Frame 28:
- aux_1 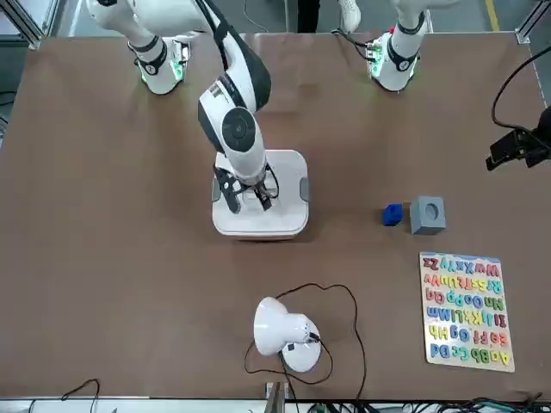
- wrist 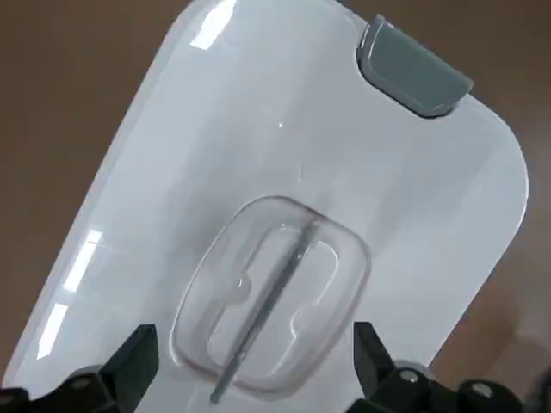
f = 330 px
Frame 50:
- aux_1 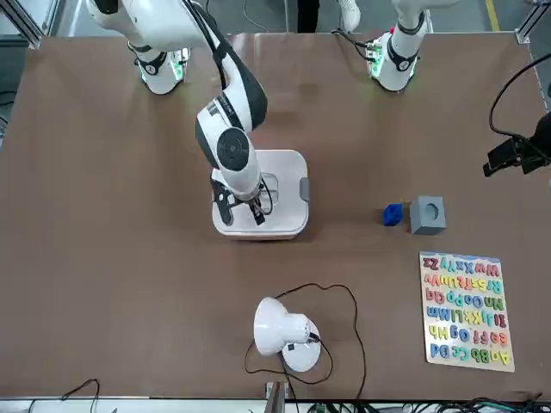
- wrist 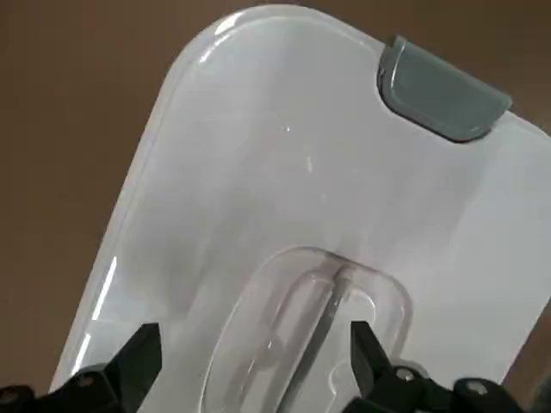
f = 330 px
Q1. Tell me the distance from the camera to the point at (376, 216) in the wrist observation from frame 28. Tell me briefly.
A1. 0.191 m or so.

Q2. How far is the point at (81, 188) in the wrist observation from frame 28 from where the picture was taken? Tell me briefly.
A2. Approximately 0.173 m.

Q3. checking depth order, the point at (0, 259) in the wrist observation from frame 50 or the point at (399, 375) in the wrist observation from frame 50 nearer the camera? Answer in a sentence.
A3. It looks like the point at (399, 375) in the wrist observation from frame 50 is nearer.

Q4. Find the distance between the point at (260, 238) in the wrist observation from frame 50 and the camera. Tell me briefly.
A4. Estimated at 0.160 m.

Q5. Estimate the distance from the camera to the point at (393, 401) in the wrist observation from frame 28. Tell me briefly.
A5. I'd estimate 0.084 m.

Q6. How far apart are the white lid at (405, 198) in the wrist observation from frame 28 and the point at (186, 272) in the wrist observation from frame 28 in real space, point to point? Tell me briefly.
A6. It's about 0.131 m.

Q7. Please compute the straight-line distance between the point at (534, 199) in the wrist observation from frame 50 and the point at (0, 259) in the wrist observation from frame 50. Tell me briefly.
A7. I get 0.264 m.

